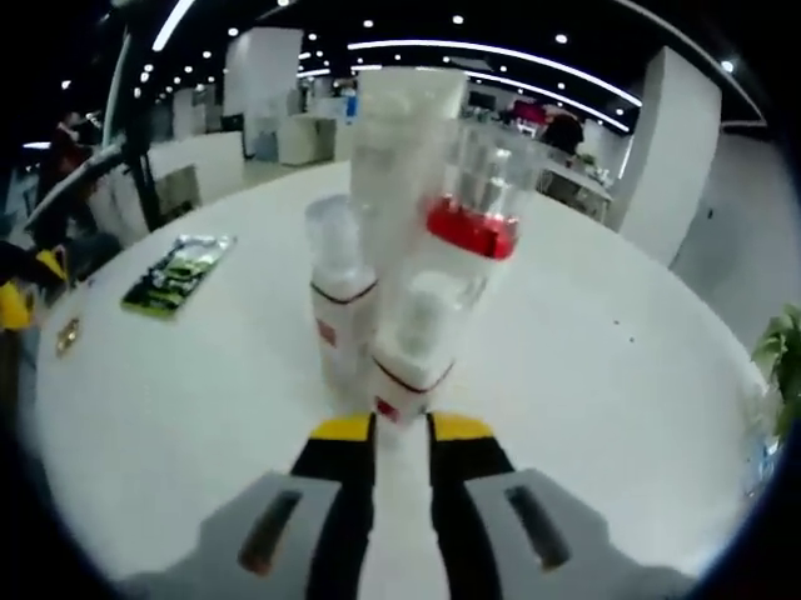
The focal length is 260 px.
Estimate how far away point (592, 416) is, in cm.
16.5
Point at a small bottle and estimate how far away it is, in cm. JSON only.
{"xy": [343, 280], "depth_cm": 11.5}
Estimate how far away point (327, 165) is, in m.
0.597
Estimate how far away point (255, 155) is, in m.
3.224
